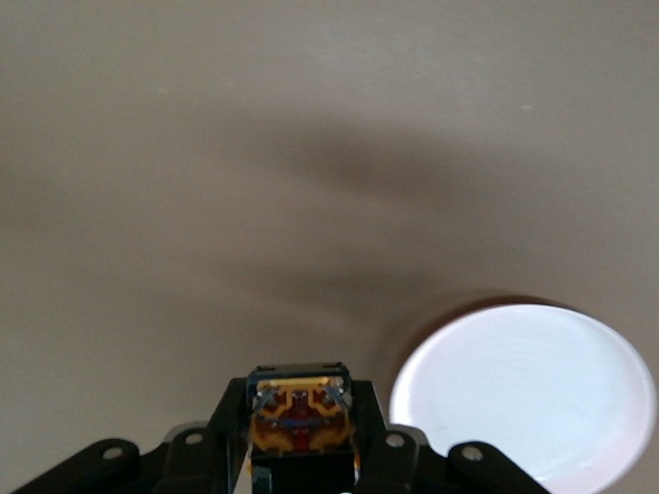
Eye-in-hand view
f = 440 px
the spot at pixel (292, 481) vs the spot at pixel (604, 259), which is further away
spot at pixel (604, 259)

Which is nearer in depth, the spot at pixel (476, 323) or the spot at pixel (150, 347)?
spot at pixel (476, 323)

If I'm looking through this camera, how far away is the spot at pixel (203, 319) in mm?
353

